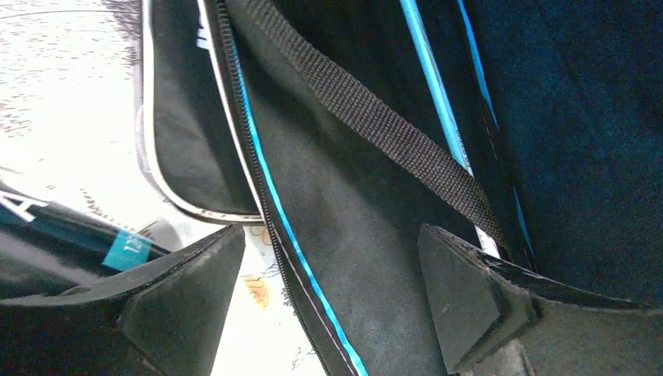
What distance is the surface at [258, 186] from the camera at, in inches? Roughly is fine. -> 7 in
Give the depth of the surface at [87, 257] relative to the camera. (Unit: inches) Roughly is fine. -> 6 in
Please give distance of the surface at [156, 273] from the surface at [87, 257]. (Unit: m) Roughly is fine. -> 0.10 m
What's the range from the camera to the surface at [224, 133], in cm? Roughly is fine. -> 17 cm
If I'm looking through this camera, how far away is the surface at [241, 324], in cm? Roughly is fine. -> 21 cm
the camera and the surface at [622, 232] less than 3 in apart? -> no
